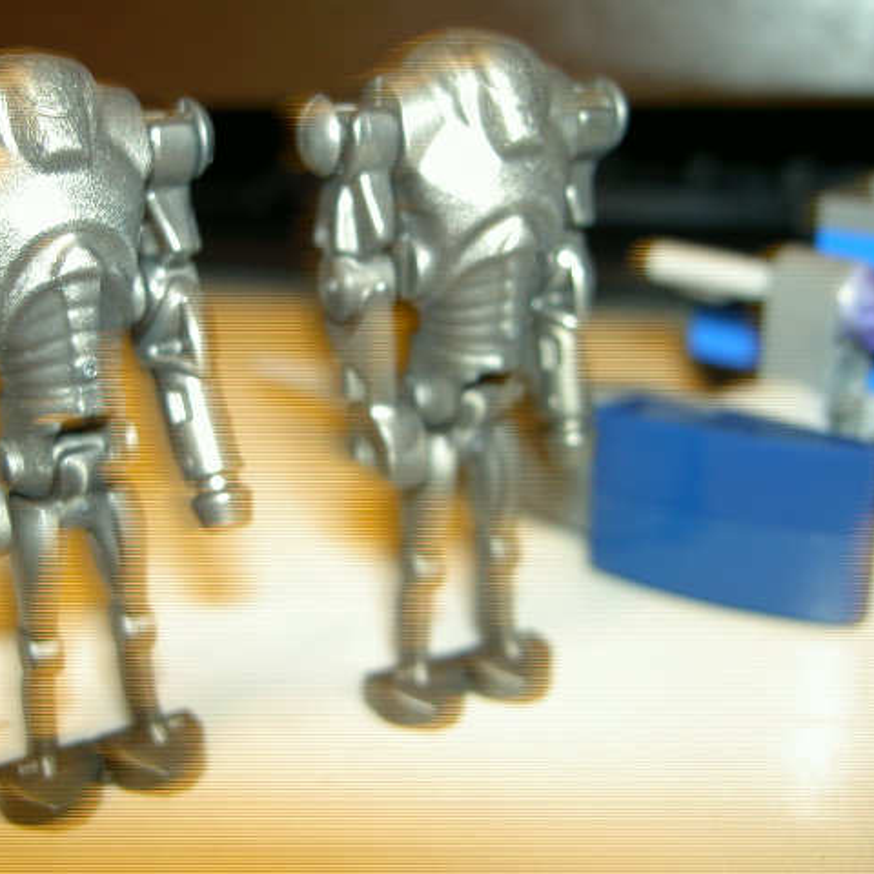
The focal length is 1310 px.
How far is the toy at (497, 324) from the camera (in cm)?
9.5
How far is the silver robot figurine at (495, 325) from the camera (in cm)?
9.5
